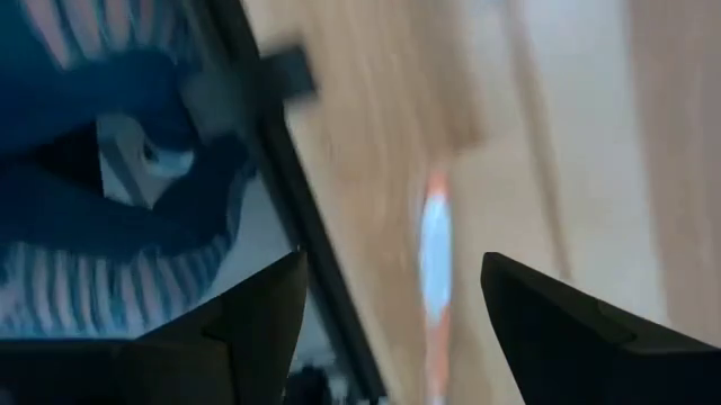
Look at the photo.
teleop check: sideways distance from claw to the toothbrush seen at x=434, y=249 in centimetres? Answer: 2.4 centimeters right
Along the approach vector, what's the offset from the TCP to the toothbrush in centimetres? Answer: 5.9 centimeters
